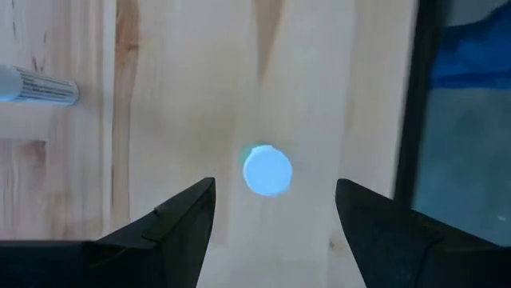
need the TCP aimed at the white bottle located at (27,86), camera frame up or down?
Up in the wrist-cam view.

In a straight line, how far is the white cap located at (267,165) from the fingertips in m?
The white cap located at (267,165) is 0.064 metres away.

What distance separates the white bottle located at (27,86) from the camera in m?
Roughly 0.132 metres from the viewpoint.

Quick one: lateral offset from the jaws to the white bottle located at (27,86) in m?
Just about 0.129 metres left.

